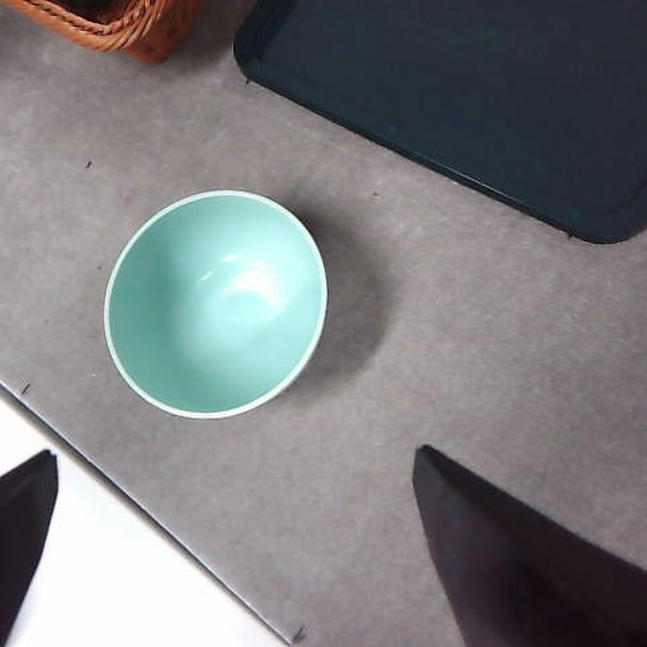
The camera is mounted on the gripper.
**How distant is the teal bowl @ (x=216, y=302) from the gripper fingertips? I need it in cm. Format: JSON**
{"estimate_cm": 24.8}

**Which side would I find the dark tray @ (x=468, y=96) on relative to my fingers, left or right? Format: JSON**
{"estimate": "right"}

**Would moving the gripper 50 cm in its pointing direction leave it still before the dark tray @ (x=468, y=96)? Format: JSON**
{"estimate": false}

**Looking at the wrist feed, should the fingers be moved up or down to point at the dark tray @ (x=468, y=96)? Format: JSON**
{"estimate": "up"}

